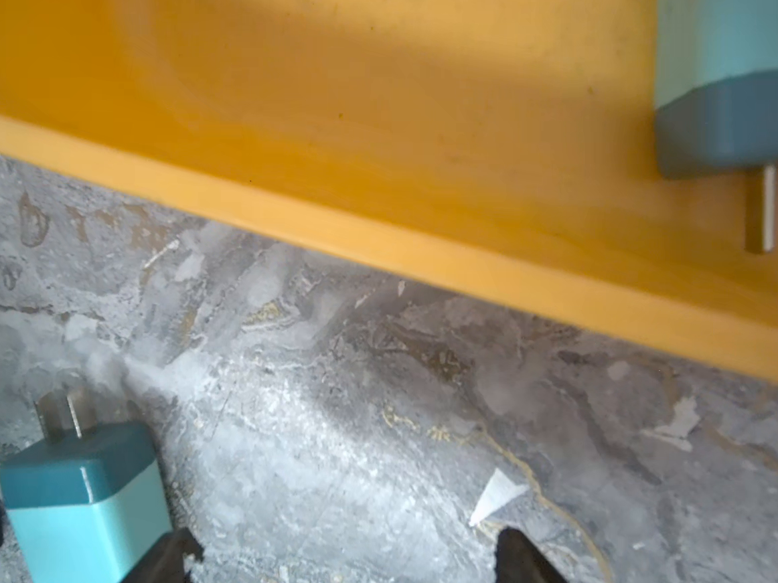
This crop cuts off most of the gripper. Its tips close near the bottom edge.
forward reach from the fingertips to the yellow box at pixel x=215, y=81 (cm) ... 7.6
L/R of the yellow box at pixel x=215, y=81 w.r.t. gripper ... left
